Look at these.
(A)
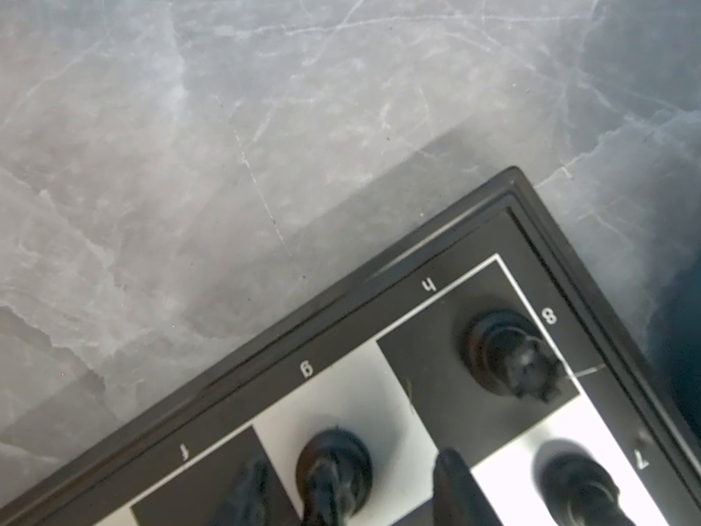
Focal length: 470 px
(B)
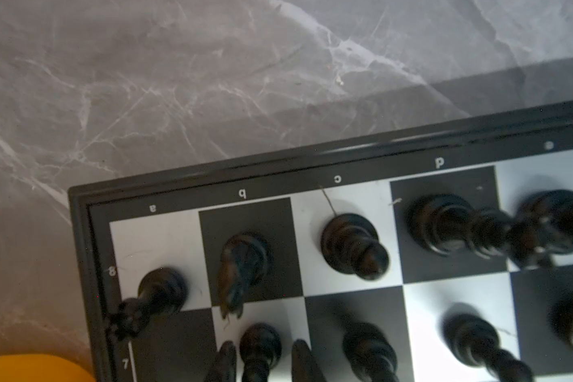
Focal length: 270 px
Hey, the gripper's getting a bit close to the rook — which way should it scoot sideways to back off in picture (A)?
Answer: left
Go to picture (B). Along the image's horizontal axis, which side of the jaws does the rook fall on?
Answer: left
